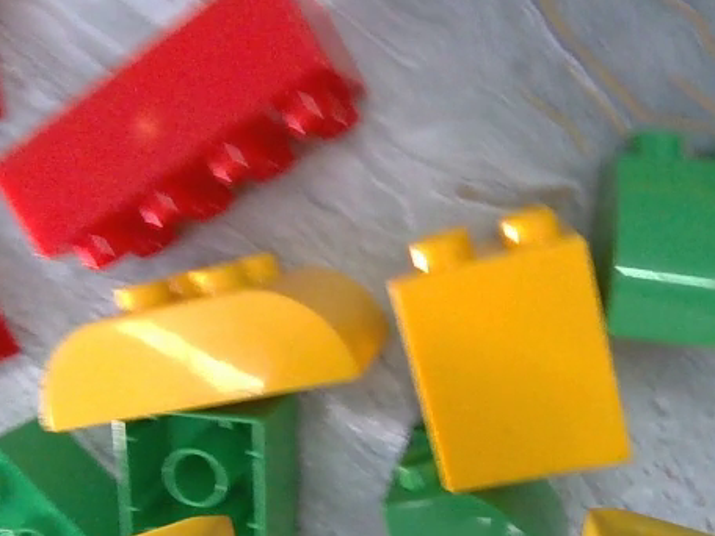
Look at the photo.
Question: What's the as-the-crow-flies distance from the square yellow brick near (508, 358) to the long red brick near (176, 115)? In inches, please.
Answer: 2.7 inches

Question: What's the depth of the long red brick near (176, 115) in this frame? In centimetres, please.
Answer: 10.6 centimetres

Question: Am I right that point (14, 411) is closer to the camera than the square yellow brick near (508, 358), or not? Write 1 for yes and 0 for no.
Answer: 0

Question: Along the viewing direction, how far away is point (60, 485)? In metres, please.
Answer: 0.145 metres

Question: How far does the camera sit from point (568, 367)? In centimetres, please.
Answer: 9.6 centimetres

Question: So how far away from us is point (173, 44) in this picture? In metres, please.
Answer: 0.104 metres

